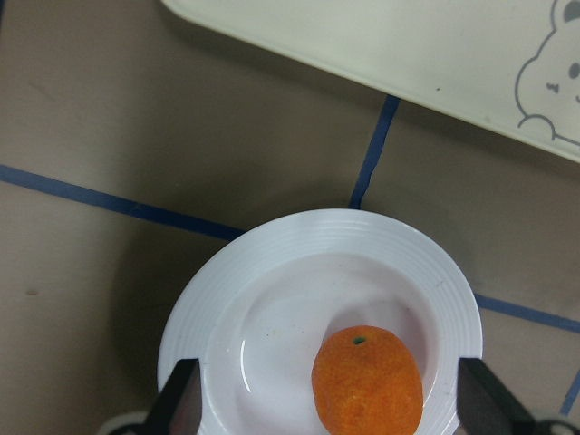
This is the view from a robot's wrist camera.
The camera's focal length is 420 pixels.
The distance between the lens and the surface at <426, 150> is 12 inches.
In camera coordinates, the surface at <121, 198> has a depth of 11 inches.
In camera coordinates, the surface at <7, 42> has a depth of 9 inches.
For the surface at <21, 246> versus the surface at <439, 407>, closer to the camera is the surface at <21, 246>.
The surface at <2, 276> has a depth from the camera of 11 inches.
